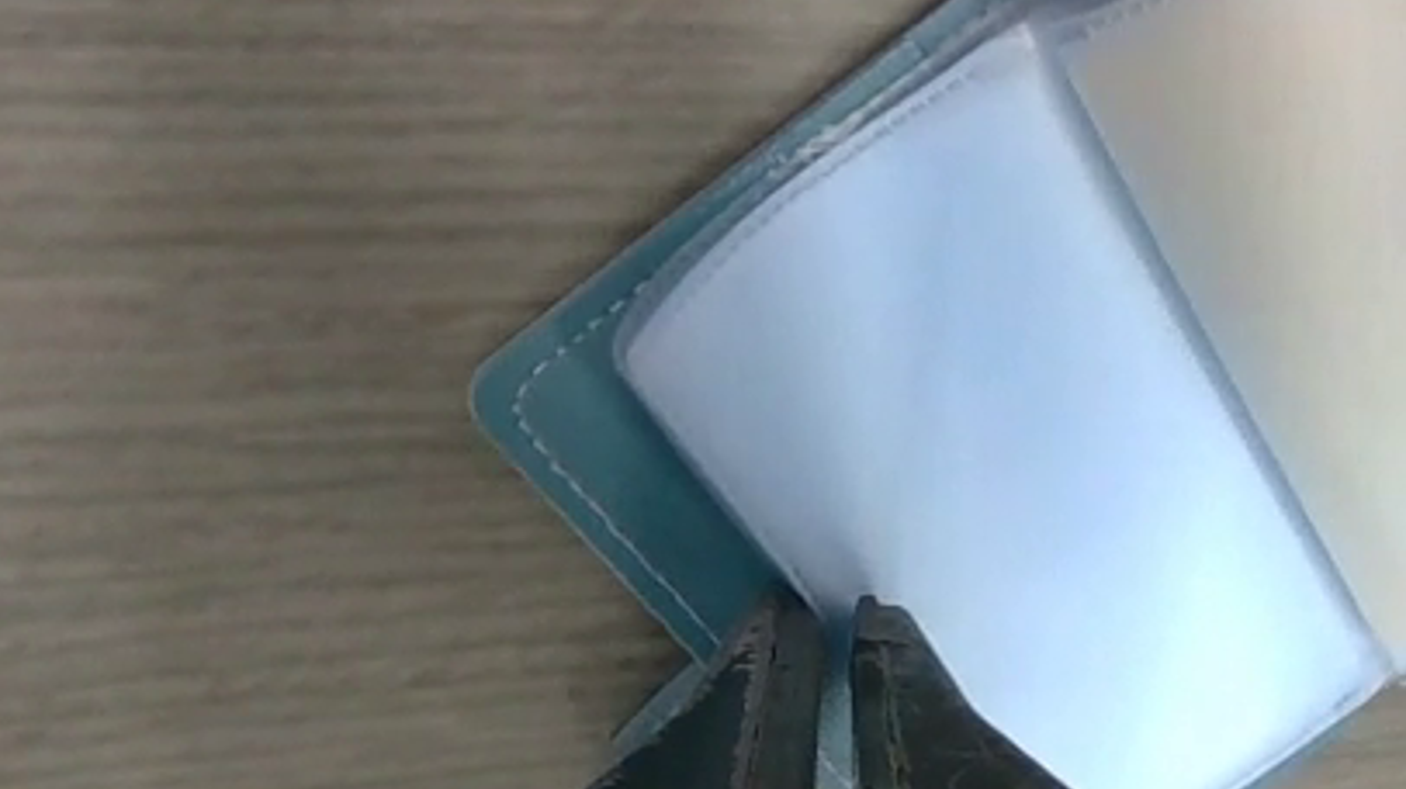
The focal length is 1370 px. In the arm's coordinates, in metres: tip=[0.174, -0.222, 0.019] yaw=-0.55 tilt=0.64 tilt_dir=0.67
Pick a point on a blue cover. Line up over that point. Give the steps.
Blue cover: pixel (555, 406)
Going straight down, the gripper lands at: (818, 619)
Offset right in the picture: about -0.028 m
Offset up in the picture: about 0.026 m
Picture right, in the arm's axes = (cos(yaw), sin(yaw)) = (cos(-0.55), sin(-0.55)) = (0.853, -0.523)
Picture up, in the arm's axes = (-sin(yaw), cos(yaw)) = (0.523, 0.853)
Move = offset right * picture right + offset up * picture up = -0.028 * (0.853, -0.523) + 0.026 * (0.523, 0.853) = (-0.010, 0.037) m
Target = tip + move = (0.174, -0.222) + (-0.010, 0.037) = (0.164, -0.185) m
Distance to move = sqrt((-0.010)^2 + 0.037^2) = 0.038 m
Lined up already (within 0.02 m)? 0.038 >= 0.02, so no
